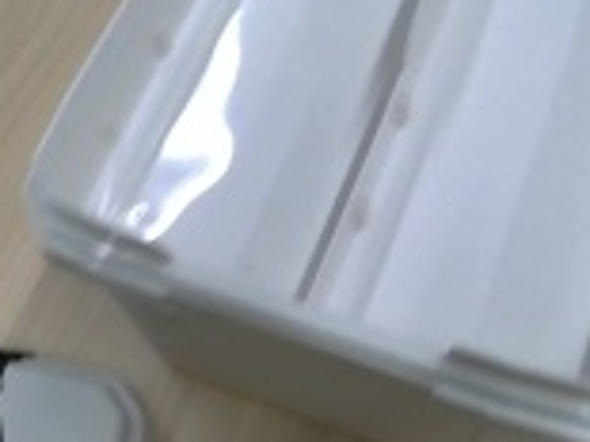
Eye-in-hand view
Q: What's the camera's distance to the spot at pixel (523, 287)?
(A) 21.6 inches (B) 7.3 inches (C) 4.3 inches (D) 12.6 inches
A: (D)
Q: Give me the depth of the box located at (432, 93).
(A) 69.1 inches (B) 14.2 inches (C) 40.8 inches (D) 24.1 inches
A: (B)
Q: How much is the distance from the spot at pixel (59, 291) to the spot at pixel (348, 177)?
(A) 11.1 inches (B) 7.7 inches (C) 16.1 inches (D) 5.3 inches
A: (D)
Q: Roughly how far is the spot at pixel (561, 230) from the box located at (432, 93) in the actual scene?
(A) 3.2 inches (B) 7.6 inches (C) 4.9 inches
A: (A)
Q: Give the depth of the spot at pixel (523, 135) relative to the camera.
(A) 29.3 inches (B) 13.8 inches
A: (B)
